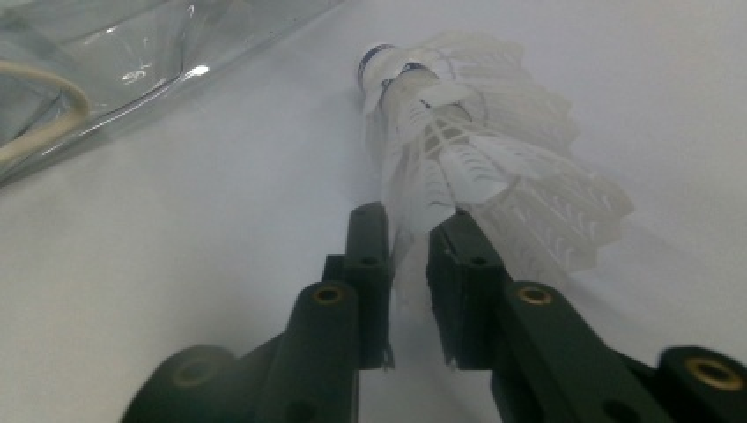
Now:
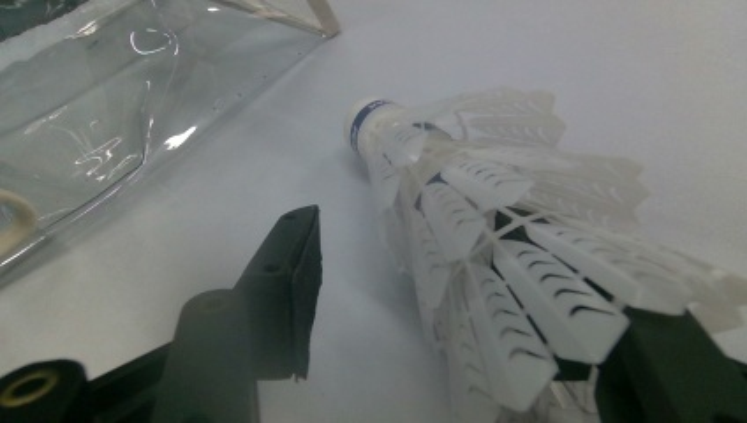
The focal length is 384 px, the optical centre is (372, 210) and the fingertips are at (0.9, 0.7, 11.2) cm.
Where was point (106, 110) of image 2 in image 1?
[155, 31]
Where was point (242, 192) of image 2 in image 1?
[259, 113]
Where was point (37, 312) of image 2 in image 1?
[84, 184]
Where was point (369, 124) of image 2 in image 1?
[373, 62]
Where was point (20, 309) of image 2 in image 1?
[70, 181]
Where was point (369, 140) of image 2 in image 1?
[371, 75]
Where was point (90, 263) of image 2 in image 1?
[129, 153]
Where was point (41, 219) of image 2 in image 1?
[92, 113]
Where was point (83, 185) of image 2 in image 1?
[129, 90]
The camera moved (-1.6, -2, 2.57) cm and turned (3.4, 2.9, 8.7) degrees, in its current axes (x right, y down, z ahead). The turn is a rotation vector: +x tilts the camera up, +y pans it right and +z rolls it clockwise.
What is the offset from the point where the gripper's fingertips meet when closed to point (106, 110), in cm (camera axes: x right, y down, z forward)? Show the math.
In image 1: (155, 31)
Lens distortion: small
Without the rotation = (155, 31) rotated by (-3.4, -2.9, -8.7) degrees = (111, 89)
Parallax in y = 89 - 110 = -21 px
Pixels from centre = 89 - 210 = -121 px
Depth = (focal length · move down - pixels from centre · move ahead) / parallax = (384 · (-2) - (-121) · 2.57) / (-21) = (-768 - (-310.97)) / (-21) = -457.03 / (-21) = 21.8 cm
Right of the camera ≈ -15.3 cm
Down from the camera ≈ -5.8 cm
Offset = (right, down, depth) - fingertips = (-15.3, -5.8, 21.8) - (0.9, 0.7, 11.2) = (-16.2, -6.5, 10.6) cm
Between the fingers? no
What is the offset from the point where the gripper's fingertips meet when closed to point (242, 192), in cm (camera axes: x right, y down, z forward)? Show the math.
In image 1: (259, 113)
Lens distortion: small
Without the rotation = (259, 113) rotated by (-3.4, -2.9, -8.7) degrees = (227, 155)
Parallax in y = 155 - 192 = -37 px
Pixels from centre = 155 - 210 = -55 px
Depth = (focal length · move down - pixels from centre · move ahead) / parallax = (384 · (-2) - (-55) · 2.57) / (-37) = (-768 - (-141.35)) / (-37) = -626.65 / (-37) = 16.9 cm
Right of the camera = (x - centre x) · depth / focal length = (242 - 372) · 16.9 / 384 = -5.7 cm
Down from the camera = (y - centre y) · depth / focal length = (192 - 210) · 16.9 / 384 = -0.8 cm
Offset = (right, down, depth) - fingertips = (-5.7, -0.8, 16.9) - (0.9, 0.7, 11.2) = (-6.6, -1.5, 5.7) cm
Between the fingers? no
